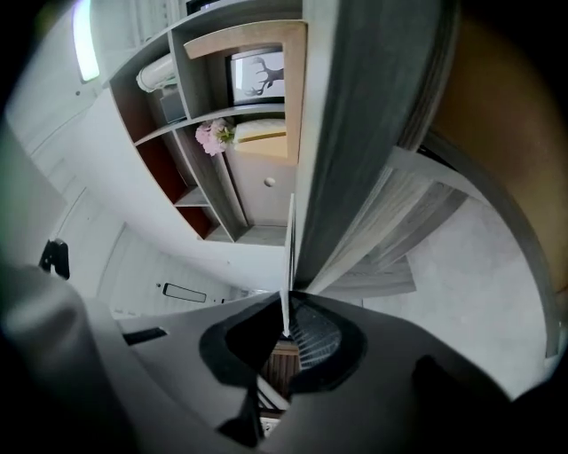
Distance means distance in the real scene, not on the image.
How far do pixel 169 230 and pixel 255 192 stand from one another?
3.844 feet

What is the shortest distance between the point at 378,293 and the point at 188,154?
0.96 m

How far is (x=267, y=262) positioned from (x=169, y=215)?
114.1 centimetres

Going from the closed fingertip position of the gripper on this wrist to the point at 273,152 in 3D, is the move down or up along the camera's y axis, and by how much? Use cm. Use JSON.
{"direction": "up", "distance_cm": 11.7}

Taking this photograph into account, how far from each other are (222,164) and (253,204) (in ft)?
0.82

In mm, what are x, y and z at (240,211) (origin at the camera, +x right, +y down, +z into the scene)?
(-257, -84, 698)

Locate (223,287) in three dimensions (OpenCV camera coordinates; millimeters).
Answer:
(-2013, 1906, 3736)

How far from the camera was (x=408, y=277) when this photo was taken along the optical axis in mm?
578

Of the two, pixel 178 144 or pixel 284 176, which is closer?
pixel 178 144

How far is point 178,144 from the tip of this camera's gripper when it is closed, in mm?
459

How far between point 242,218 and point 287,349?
2422 mm

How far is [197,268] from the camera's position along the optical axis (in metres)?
2.33

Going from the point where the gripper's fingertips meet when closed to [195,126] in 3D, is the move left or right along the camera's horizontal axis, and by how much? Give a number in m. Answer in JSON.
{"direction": "left", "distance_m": 0.291}

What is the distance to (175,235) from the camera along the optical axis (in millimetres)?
1202

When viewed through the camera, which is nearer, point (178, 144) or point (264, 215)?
point (178, 144)

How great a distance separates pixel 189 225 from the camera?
625mm

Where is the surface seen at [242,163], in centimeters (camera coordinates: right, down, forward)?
(-17.8, -25.1, 48.6)

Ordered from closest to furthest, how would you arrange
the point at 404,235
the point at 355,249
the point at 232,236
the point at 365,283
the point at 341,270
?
the point at 355,249 < the point at 341,270 < the point at 404,235 < the point at 365,283 < the point at 232,236

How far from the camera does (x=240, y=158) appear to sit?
0.47m

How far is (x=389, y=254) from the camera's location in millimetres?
511

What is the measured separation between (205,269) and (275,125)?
2.73 m

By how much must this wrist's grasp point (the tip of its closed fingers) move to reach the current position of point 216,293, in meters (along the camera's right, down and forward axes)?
(-2.048, 1.902, 3.286)

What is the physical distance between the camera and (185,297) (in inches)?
73.62

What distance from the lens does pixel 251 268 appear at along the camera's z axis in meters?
1.89

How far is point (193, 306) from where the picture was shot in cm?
238.1

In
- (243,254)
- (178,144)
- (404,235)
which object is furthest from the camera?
(243,254)

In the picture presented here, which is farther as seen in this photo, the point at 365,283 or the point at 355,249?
the point at 365,283
